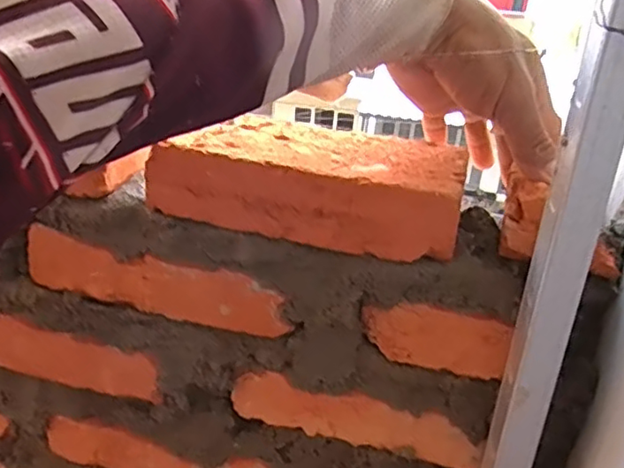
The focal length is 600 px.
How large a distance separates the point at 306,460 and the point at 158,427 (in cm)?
11.1

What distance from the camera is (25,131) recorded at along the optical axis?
0.612 ft

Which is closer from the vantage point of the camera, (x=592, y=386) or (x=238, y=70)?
(x=238, y=70)

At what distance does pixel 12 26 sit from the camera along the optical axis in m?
0.178

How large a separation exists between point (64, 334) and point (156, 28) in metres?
0.293

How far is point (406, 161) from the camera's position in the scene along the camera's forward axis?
1.215 feet

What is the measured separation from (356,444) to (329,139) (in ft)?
0.675

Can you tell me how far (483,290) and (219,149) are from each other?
17.4cm

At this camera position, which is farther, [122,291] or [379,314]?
[122,291]

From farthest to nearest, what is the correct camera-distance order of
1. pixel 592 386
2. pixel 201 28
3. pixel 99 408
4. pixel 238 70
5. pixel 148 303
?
1. pixel 99 408
2. pixel 148 303
3. pixel 592 386
4. pixel 238 70
5. pixel 201 28

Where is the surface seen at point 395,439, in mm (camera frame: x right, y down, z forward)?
(55, 135, 393)

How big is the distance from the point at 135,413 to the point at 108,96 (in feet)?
1.021

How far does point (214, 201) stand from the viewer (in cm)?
36.3

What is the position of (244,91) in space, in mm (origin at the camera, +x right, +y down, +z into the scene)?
(-29, -60, 253)

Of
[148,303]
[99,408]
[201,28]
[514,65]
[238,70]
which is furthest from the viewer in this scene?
[99,408]

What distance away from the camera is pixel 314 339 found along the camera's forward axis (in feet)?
1.241

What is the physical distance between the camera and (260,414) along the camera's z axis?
415mm

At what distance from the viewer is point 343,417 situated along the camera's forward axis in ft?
1.301

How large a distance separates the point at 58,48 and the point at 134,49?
0.025 metres

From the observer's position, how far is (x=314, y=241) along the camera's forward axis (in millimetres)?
357

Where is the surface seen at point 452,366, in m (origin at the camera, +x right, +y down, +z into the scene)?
(0.086, 0.081, 0.364)

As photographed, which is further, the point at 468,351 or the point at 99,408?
the point at 99,408

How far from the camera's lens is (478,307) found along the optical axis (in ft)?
1.121
